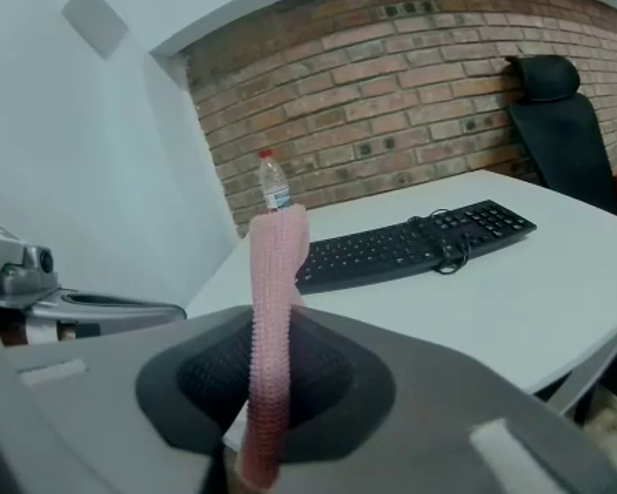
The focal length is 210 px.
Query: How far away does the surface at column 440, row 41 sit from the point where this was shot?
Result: 41.3 cm from the camera.
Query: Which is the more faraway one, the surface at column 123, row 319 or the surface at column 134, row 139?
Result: Probably the surface at column 134, row 139.
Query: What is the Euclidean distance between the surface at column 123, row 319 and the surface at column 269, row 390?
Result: approx 9.8 cm
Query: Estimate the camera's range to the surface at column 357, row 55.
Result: That's 46.5 cm.
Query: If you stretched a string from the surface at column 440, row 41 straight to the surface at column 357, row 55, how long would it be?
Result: Straight line: 28.3 cm.
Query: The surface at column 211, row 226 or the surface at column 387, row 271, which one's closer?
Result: It looks like the surface at column 387, row 271 is nearer.
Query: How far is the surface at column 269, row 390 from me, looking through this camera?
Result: Approximately 8.5 cm.
